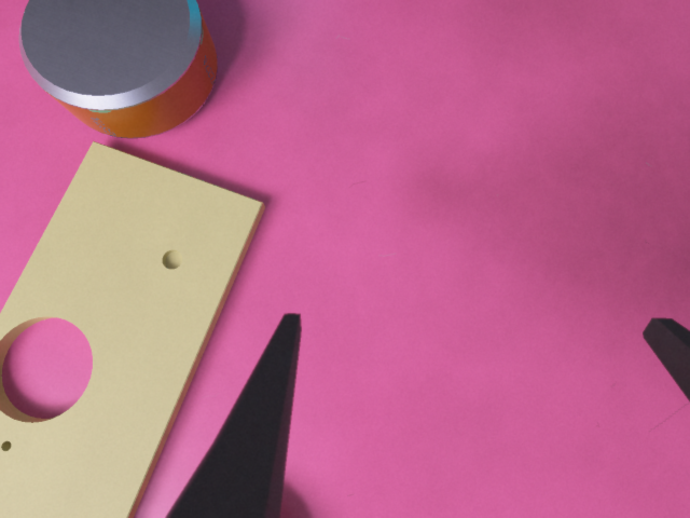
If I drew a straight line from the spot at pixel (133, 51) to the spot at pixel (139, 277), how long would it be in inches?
4.1 in
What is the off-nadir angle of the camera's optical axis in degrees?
11°
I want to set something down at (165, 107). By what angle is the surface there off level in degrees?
90°
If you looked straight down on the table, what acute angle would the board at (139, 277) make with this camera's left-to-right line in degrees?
70°
